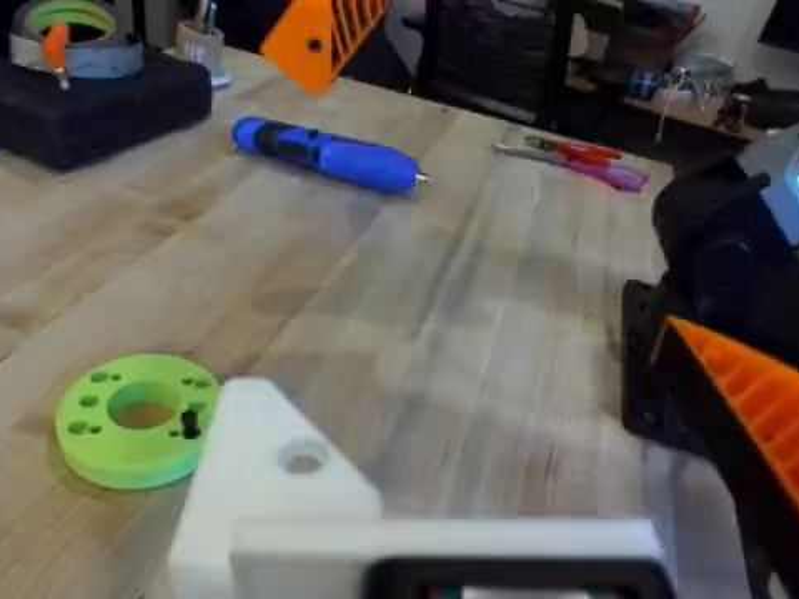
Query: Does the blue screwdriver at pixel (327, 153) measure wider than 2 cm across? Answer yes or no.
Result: yes
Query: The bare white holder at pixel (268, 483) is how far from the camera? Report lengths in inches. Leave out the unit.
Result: 4.1
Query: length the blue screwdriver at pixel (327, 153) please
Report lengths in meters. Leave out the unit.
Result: 0.216
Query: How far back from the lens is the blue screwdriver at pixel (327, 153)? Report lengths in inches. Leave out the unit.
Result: 24.9
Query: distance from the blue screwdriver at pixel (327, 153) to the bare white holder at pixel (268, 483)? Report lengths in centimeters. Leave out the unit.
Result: 56.3
